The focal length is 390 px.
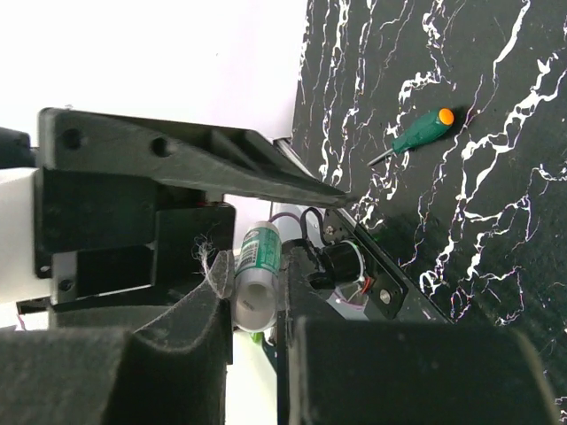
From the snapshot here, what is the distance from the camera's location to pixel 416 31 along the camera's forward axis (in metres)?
0.404

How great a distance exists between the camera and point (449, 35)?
1.213ft

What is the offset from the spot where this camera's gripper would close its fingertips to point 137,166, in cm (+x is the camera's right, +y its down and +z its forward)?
(-5.2, -3.8, 1.0)

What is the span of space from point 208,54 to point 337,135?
9.57 inches

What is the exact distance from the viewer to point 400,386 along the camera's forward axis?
31 mm

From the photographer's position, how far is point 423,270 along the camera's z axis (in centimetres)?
46.3

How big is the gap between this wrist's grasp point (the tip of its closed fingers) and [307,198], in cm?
3.2

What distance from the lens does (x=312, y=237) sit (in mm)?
702

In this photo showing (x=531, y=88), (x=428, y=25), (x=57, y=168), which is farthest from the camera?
(x=428, y=25)

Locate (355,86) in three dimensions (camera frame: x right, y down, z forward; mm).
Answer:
(96, -169, 515)

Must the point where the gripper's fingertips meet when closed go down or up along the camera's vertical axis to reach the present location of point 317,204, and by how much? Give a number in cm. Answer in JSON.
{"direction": "up", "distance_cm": 2.3}

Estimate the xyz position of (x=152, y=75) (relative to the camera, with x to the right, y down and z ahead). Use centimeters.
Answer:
(-20.2, -21.1, 59.1)

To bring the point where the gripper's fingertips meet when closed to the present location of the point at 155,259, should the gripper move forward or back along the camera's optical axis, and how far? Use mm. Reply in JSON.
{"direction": "forward", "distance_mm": 44}

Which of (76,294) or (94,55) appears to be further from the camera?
(94,55)

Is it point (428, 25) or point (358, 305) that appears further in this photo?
point (358, 305)

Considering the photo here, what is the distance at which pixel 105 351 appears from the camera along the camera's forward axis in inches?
1.27

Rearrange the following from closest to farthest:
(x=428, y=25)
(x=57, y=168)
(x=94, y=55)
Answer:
(x=57, y=168) → (x=428, y=25) → (x=94, y=55)

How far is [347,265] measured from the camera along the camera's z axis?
1.807 ft

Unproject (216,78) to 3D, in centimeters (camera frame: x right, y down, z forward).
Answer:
(-11.1, -22.3, 63.8)

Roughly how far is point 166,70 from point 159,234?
1.578 feet

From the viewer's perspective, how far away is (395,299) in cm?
52.1

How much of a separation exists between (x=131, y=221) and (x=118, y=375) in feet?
0.533

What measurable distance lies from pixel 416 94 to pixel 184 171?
1.112 feet

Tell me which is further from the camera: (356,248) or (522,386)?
(356,248)

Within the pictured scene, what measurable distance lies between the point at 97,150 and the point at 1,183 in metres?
0.040

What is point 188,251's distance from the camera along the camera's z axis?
0.671ft

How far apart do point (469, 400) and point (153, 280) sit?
0.602 feet
